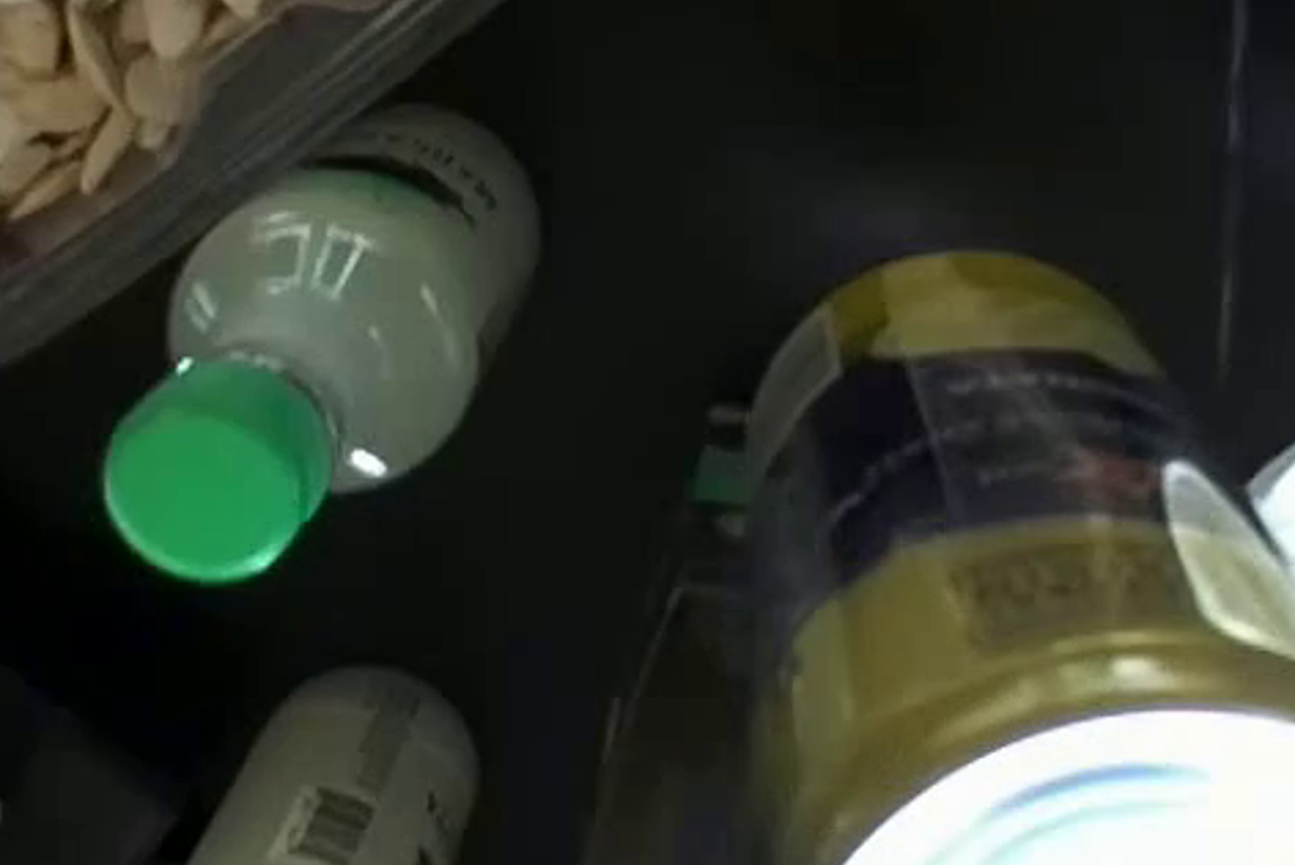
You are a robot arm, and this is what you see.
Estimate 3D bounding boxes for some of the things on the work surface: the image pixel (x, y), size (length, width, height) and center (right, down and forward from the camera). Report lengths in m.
white bottle: [333, 328], [0.045, 0.039, 0.165], [-0.045, -0.025, 0.333] m

